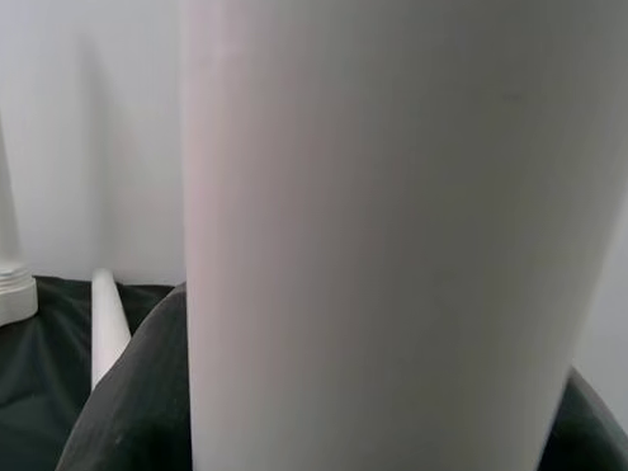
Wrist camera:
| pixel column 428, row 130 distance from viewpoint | 4.8 cm |
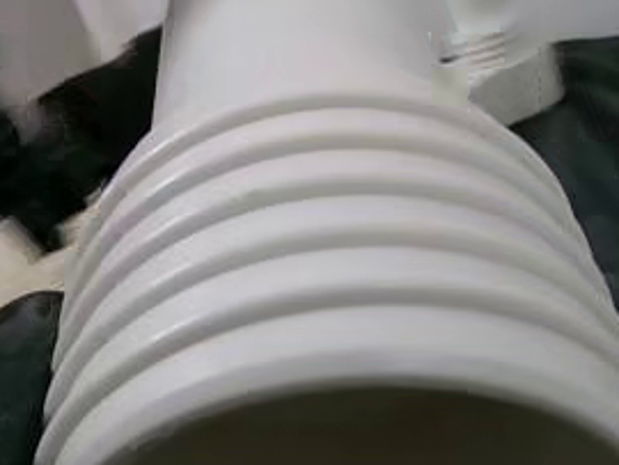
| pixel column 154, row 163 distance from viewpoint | 7.0 cm |
